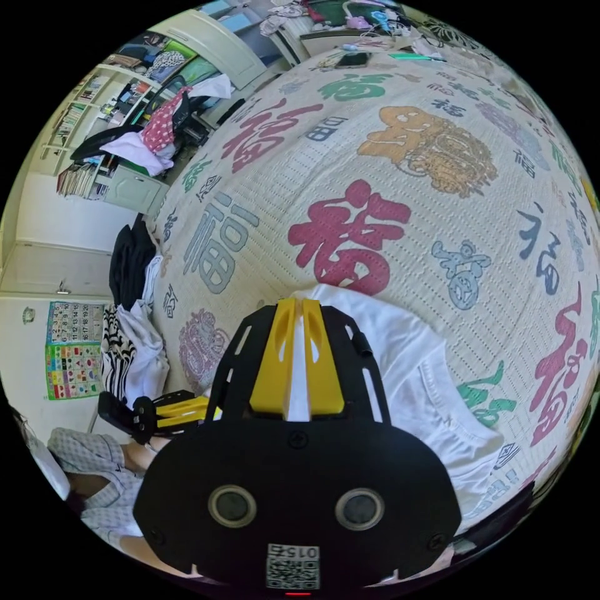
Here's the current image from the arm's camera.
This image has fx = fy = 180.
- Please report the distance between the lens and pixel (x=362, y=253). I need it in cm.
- It's roughly 15.0 centimeters from the lens.
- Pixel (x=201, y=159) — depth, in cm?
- It's about 29.8 centimeters away.
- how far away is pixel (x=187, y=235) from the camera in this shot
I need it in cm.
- Roughly 27.3 centimeters from the viewpoint.
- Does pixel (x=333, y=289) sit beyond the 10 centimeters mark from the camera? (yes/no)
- Yes.
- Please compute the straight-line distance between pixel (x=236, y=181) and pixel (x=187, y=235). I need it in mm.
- They're about 134 millimeters apart.
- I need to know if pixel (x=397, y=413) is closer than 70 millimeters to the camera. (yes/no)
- No.
